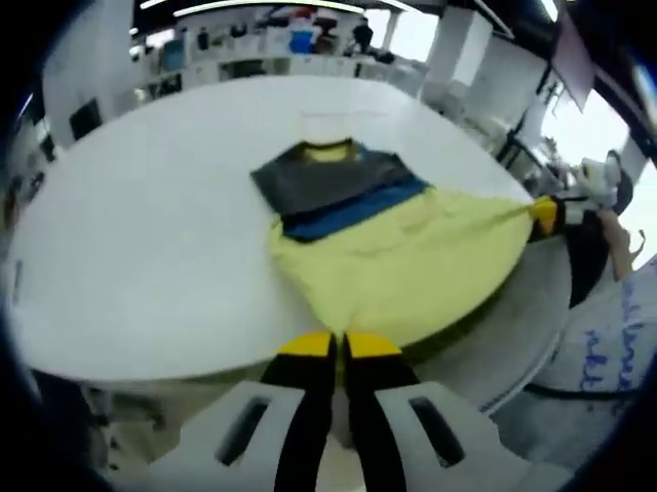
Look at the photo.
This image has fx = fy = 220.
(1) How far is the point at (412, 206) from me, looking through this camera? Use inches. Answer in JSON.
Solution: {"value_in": 13.3}
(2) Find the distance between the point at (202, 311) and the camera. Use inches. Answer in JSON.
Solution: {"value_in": 8.7}
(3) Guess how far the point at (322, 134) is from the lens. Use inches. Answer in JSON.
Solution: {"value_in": 20.0}
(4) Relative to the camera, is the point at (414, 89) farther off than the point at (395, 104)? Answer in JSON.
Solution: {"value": true}
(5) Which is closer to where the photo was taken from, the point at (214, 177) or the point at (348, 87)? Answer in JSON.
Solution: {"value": "point at (214, 177)"}
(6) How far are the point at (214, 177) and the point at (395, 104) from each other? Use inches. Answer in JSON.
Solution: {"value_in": 33.2}
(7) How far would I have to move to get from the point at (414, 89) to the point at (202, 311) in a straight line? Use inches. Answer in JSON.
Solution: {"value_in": 114.9}
